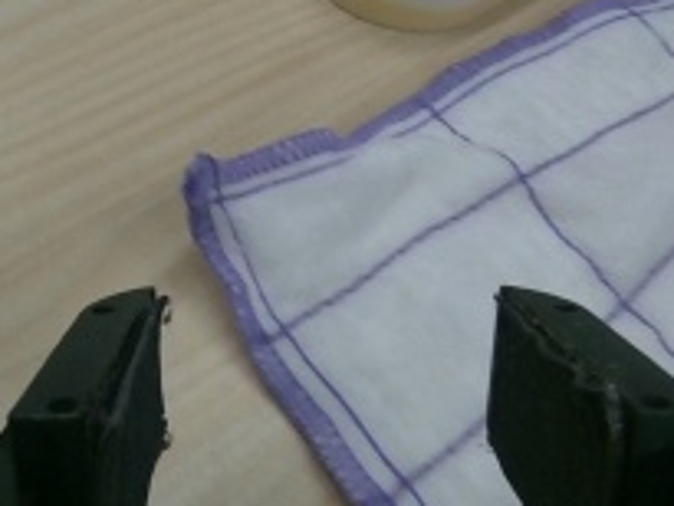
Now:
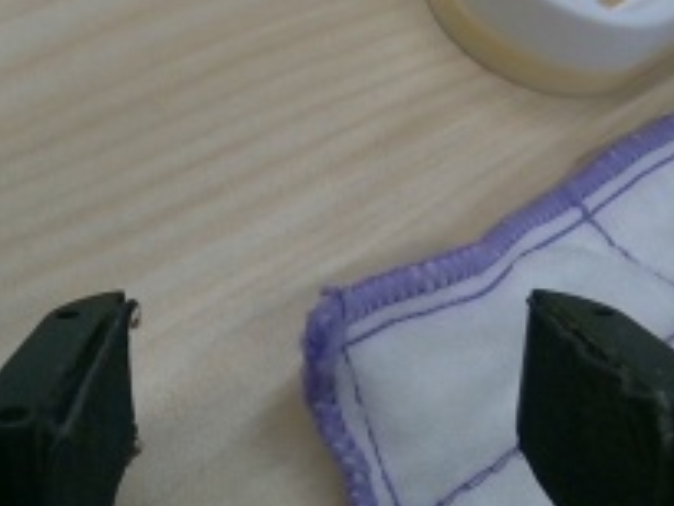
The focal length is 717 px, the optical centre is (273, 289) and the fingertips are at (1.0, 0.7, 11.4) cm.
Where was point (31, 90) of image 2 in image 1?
out of view
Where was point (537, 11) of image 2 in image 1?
out of view
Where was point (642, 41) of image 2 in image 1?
out of view
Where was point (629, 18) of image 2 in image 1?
out of view
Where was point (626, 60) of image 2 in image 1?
out of view
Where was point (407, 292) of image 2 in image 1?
[273, 164]
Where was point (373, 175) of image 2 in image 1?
[258, 97]
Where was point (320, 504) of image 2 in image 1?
[209, 314]
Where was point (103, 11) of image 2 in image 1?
[44, 1]
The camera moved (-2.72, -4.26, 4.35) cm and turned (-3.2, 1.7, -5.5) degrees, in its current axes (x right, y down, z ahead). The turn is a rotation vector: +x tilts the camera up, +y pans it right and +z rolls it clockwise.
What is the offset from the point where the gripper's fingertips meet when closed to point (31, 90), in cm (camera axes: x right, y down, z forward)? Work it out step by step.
In image 1: out of view, so can't triangulate
Depth ≈ 15.9 cm
Right of the camera = (x - centre x) · depth / focal length = (31 - 273) · 15.9 / 717 = -5.4 cm
Down from the camera = (y - centre y) · depth / focal length = (90 - 289) · 15.9 / 717 = -4.4 cm
Offset = (right, down, depth) - fingertips = (-5.4, -4.4, 15.9) - (1.0, 0.7, 11.4) = (-6.4, -5.1, 4.5) cm
Between the fingers? no
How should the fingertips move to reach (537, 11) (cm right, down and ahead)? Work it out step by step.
In image 1: out of view, so can't triangulate
Depth ≈ 17.1 cm
Right of the camera = (x - centre x) · depth / focal length = (537 - 273) · 17.1 / 717 = 6.3 cm
Down from the camera = (y - centre y) · depth / focal length = (11 - 289) · 17.1 / 717 = -6.6 cm
Offset = (right, down, depth) - fingertips = (6.3, -6.6, 17.1) - (1.0, 0.7, 11.4) = (5.3, -7.3, 5.7) cm
Between the fingers? no
